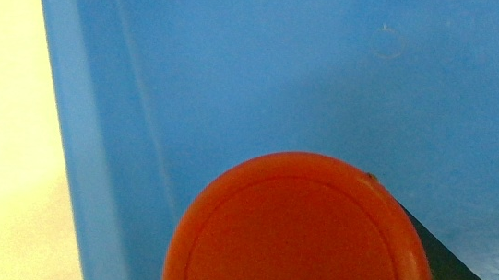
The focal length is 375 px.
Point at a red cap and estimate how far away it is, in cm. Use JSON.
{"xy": [297, 252], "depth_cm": 6.2}
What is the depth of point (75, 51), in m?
0.141
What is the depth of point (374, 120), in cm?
15.4
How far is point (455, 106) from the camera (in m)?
0.155
